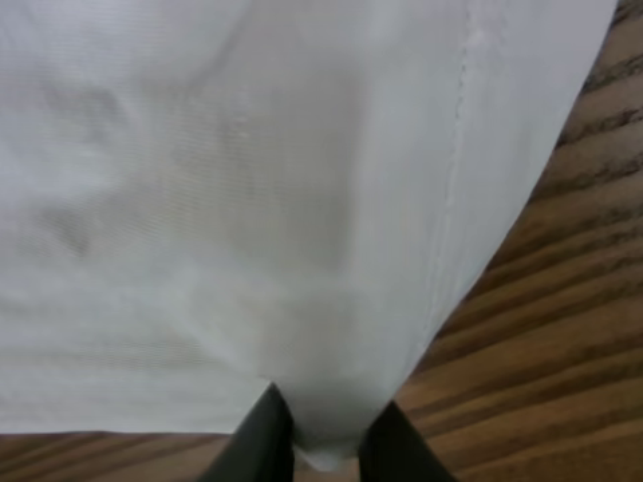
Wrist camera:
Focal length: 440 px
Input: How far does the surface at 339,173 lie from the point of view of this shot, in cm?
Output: 8.2 centimeters.
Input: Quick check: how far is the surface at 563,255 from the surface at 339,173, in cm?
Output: 4.9 centimeters.
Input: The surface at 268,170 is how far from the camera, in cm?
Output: 8.4 centimeters.
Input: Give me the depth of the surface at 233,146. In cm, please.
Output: 8.2 centimeters.
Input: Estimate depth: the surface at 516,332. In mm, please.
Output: 98 millimeters.
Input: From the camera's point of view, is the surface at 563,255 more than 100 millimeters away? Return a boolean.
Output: False
